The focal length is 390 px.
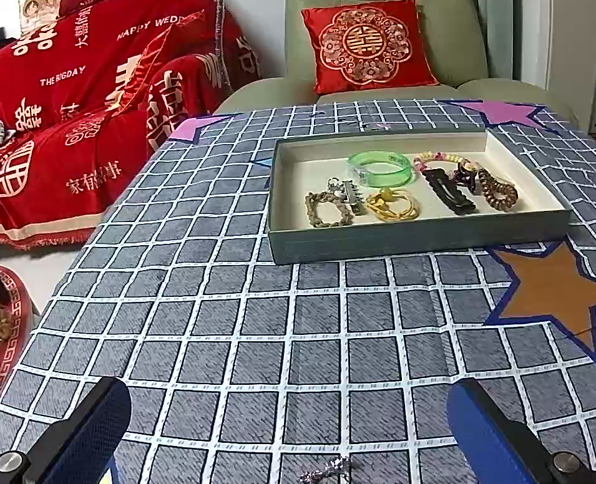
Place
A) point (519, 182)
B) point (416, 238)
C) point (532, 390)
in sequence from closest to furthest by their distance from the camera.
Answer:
point (532, 390)
point (416, 238)
point (519, 182)

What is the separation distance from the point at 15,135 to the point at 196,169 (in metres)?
1.771

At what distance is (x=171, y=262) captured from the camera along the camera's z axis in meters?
0.358

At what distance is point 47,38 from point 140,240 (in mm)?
1903

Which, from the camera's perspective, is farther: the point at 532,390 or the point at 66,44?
the point at 66,44

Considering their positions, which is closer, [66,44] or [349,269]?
[349,269]

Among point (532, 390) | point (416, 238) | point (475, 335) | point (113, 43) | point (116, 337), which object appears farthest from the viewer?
point (113, 43)

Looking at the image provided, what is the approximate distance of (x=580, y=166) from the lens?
17.80 inches

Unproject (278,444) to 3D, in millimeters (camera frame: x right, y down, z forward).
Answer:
(-11, 118, 204)

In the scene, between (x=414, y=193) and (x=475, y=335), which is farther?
(x=414, y=193)

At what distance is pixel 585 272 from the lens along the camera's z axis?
0.281 meters

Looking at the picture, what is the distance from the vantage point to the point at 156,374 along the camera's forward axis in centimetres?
25.3

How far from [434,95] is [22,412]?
1.192 metres

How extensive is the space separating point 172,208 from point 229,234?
108 mm

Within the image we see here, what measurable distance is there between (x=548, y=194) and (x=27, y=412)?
0.523 m

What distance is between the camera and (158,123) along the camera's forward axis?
1103 millimetres

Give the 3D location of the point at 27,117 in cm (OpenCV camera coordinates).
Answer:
(-140.2, -68.4, 158.2)

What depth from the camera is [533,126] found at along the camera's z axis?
57.8 centimetres

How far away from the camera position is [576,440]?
0.169 m

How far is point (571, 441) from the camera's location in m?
0.169

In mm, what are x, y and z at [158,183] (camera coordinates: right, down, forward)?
(-193, -83, 508)

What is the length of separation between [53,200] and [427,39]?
4.941ft

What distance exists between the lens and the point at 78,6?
1.437 metres
